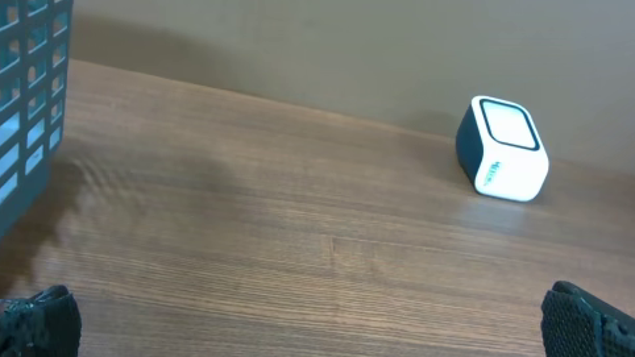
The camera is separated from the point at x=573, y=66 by 61.1 cm.
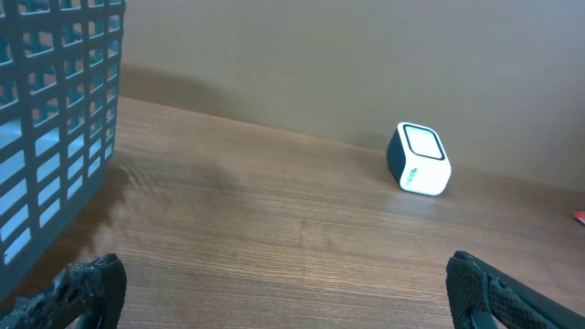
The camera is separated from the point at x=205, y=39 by 53.4 cm.
